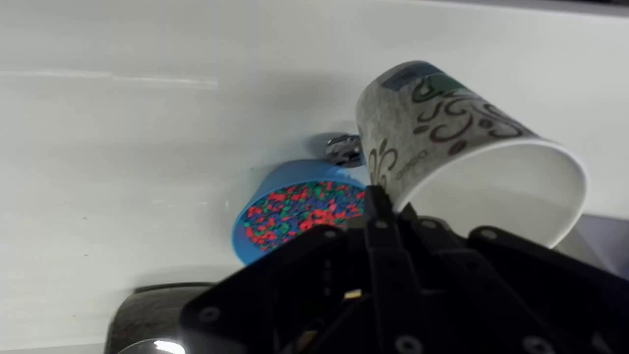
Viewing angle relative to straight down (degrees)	43°
